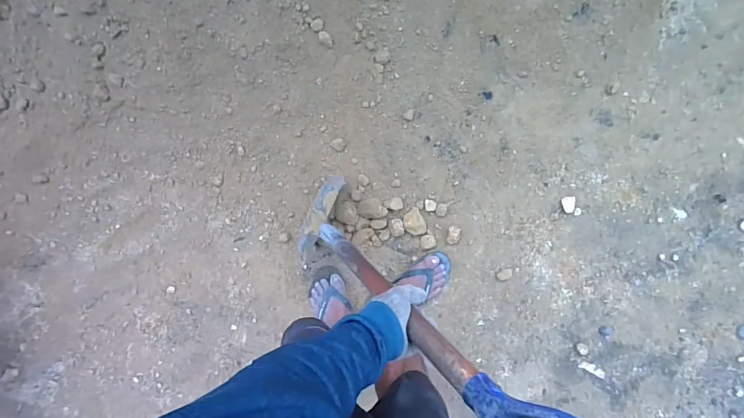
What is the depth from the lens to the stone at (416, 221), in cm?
117.5
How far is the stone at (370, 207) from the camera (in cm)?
115.8
